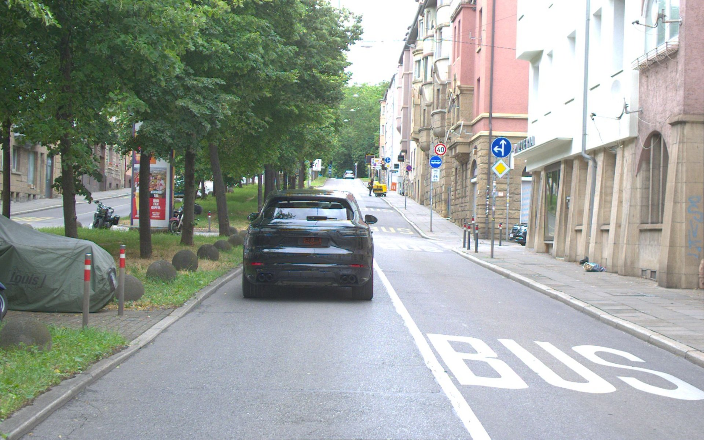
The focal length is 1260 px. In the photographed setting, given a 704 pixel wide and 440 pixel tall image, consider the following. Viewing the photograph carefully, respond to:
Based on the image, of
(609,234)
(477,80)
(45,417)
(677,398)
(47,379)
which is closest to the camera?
(45,417)

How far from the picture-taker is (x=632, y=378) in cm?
1195

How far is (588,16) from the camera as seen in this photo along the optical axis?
33.4 m

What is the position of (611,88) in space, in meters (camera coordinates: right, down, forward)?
(6.27, -3.01, 30.12)

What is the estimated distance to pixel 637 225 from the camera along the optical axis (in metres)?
27.2

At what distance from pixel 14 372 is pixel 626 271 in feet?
68.0

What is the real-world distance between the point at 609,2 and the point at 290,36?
813 cm

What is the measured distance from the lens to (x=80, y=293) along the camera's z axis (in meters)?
15.6

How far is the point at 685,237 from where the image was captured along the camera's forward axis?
2341 cm

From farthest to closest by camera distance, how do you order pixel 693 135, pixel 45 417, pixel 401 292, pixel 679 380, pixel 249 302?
pixel 693 135 → pixel 401 292 → pixel 249 302 → pixel 679 380 → pixel 45 417

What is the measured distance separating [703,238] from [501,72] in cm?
3362

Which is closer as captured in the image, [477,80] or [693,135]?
[693,135]

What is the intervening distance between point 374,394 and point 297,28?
19292 millimetres

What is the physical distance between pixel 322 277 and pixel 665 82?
11.1 m

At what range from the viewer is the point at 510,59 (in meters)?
56.2

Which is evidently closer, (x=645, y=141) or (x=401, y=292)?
(x=401, y=292)

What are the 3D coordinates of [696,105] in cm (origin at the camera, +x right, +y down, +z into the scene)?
(646, -203, 2342)

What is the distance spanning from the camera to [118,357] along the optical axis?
11.5 m

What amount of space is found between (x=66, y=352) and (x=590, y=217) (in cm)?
2435

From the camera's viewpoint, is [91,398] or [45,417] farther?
[91,398]

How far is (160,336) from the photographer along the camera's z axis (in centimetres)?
1360

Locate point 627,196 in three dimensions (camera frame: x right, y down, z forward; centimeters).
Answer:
(627, -43, 2836)

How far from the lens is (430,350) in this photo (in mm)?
13130
